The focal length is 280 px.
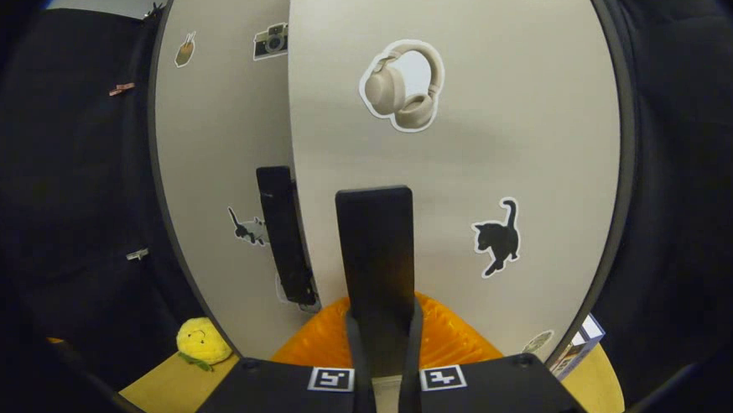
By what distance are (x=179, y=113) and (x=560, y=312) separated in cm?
46.8

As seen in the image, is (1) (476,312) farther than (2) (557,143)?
Yes

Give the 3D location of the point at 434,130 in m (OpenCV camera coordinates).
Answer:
(0.034, -0.042, 0.125)

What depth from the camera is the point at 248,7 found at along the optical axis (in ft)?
0.624

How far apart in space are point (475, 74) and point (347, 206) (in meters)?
0.098

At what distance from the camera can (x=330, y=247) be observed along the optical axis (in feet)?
0.467

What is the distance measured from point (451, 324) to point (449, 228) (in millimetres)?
61

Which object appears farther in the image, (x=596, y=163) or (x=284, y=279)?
(x=284, y=279)

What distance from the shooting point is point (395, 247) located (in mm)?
110

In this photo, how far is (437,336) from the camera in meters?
0.094

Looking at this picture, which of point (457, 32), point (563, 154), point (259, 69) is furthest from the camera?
point (259, 69)

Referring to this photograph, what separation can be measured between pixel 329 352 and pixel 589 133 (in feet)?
0.648

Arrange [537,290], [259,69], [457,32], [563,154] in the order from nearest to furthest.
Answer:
1. [457,32]
2. [563,154]
3. [537,290]
4. [259,69]

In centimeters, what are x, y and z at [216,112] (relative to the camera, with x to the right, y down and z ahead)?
(-16.2, -10.7, 23.8)

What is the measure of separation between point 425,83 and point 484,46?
1.67 inches

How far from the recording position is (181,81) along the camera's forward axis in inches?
8.73

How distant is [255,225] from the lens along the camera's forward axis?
27.8 centimetres

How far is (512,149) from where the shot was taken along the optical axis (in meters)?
0.128

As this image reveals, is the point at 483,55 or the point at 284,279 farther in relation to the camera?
the point at 284,279

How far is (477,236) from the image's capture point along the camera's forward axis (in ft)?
0.478

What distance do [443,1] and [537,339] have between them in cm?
33.1

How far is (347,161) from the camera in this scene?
0.127 m

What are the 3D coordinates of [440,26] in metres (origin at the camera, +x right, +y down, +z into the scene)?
(0.036, -0.102, 0.102)
